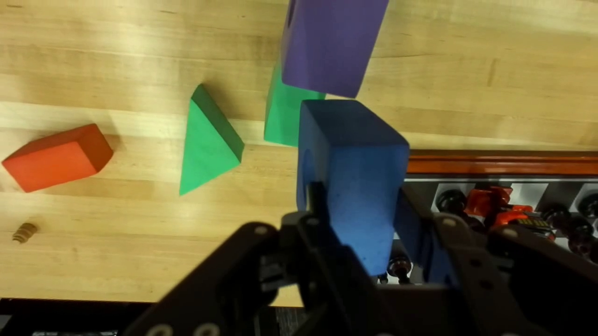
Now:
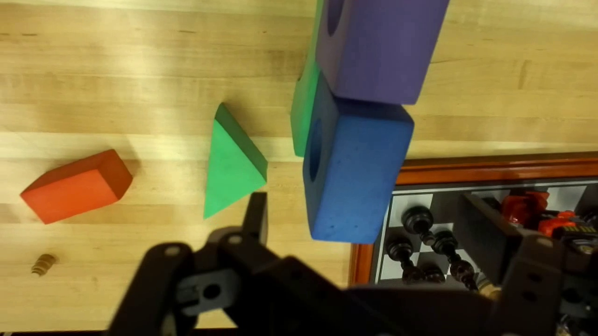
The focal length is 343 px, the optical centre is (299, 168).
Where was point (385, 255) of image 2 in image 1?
hidden
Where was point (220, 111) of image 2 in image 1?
[199, 92]
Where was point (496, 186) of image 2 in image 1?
[462, 179]
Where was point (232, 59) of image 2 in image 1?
[212, 41]
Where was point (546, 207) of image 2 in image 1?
[509, 201]
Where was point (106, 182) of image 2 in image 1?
[85, 155]
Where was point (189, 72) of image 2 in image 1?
[170, 52]
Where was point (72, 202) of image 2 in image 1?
[52, 172]
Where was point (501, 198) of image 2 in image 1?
[466, 191]
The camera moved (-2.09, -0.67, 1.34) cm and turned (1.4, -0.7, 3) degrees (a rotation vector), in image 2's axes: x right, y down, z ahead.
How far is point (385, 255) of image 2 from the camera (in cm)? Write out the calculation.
In image 1: hidden, so can't triangulate
Depth by eye ≈ 37.7 cm
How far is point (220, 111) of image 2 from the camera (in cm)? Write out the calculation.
In image 1: (199, 92)
Lens distortion: small
Without the rotation = (199, 92) rotated by (-1.4, 0.7, -3) degrees = (200, 106)
Parallax in x = 200 - 220 = -20 px
Pixels from centre = 200 - 299 = -99 px
Depth = (focal length * move right - pixels from centre * move ahead) / parallax = (343 * (-2.09) - (-99) * 1.34) / (-20) = (-716.87 - (-132.66)) / (-20) = -584.21 / (-20) = 29.2 cm
